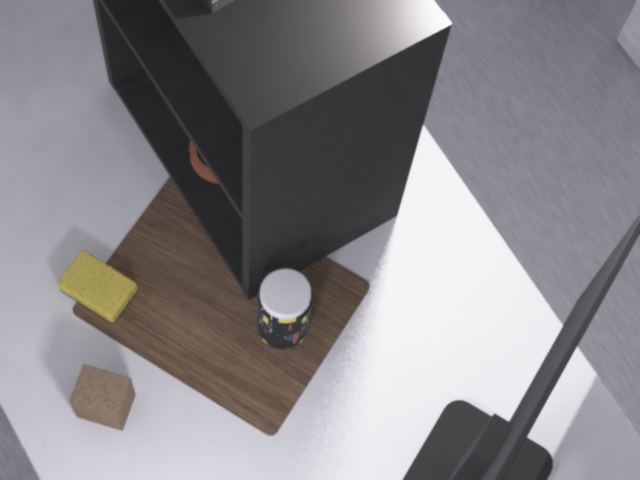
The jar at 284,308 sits 168 centimetres from the camera.
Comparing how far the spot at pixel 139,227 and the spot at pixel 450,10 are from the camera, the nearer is the spot at pixel 139,227.
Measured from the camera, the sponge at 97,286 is 180 centimetres away.
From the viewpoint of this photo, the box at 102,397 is 169 centimetres away.
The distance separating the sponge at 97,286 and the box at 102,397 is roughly 18 centimetres.
